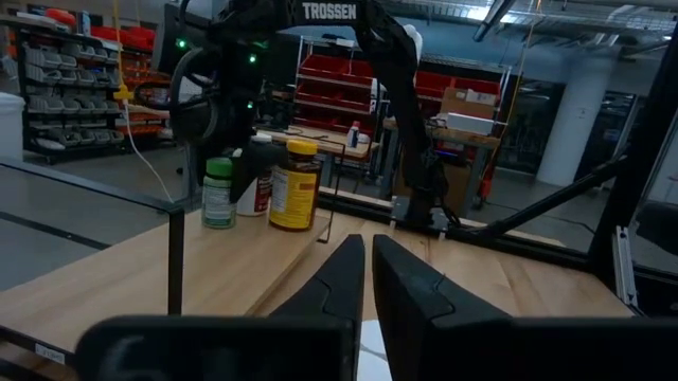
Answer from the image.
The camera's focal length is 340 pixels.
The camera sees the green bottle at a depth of 48 cm.
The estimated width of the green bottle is 4 cm.
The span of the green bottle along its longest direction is 10 cm.
